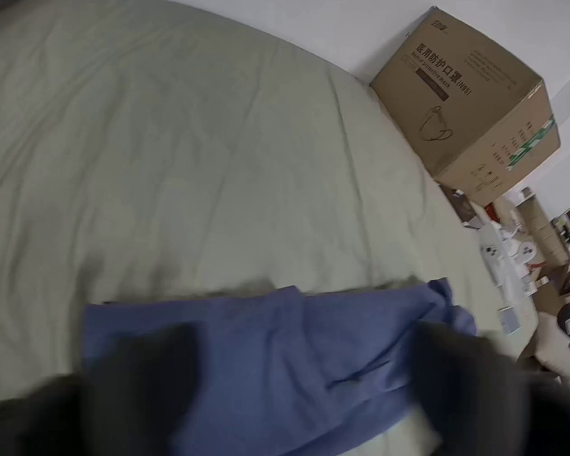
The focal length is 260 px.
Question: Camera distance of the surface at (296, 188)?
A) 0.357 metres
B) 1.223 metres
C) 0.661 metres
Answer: A) 0.357 metres

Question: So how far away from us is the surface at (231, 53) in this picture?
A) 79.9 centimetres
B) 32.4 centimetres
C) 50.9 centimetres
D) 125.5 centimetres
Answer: C) 50.9 centimetres

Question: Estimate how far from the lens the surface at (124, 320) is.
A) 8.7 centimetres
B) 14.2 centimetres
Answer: B) 14.2 centimetres

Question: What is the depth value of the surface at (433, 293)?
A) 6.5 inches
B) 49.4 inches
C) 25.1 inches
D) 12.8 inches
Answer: D) 12.8 inches

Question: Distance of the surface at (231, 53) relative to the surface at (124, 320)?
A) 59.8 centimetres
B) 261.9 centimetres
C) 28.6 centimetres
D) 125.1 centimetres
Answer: A) 59.8 centimetres

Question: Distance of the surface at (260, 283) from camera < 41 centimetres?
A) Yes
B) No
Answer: A) Yes

